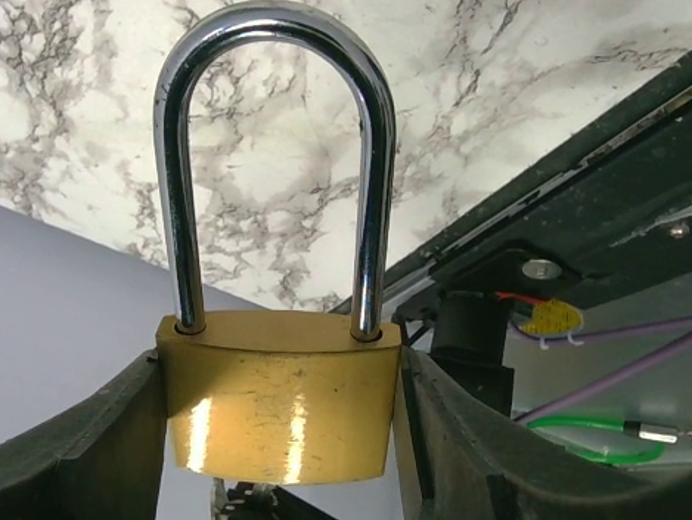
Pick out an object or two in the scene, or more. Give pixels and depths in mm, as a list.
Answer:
- brass padlock [282, 402]: 132 mm
- steel shackle [272, 19]: 97 mm

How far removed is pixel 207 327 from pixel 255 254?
44.6 cm

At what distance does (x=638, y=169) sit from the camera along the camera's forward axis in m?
0.354

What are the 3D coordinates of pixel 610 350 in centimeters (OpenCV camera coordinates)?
(25.8, 8.9, 57.4)

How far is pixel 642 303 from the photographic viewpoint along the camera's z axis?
1.576 feet

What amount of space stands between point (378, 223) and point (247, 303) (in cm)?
62.2

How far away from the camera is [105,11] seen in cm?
33.5

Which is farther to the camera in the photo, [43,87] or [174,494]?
[174,494]

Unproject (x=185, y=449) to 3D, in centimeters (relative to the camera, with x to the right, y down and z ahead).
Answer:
(-4.0, 4.7, 13.9)

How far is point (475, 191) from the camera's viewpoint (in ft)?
1.337

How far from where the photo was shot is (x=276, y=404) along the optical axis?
0.132 metres

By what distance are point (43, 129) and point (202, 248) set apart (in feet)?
0.620

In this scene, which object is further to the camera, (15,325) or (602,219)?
(15,325)

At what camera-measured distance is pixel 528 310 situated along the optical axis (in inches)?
21.03

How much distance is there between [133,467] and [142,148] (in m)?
0.387

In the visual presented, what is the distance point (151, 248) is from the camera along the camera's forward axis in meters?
0.623

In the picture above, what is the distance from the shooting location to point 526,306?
1.733 ft
